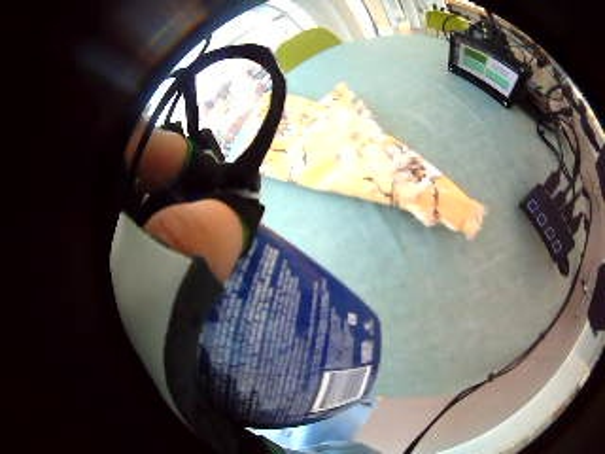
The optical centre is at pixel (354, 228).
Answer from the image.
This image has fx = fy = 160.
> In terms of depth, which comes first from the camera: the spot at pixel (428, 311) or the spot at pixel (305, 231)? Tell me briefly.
Looks like the spot at pixel (428, 311).
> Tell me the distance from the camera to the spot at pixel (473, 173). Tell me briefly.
Somewhere near 137 mm.
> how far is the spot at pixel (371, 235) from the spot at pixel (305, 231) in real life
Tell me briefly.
Best guess: 95 mm.
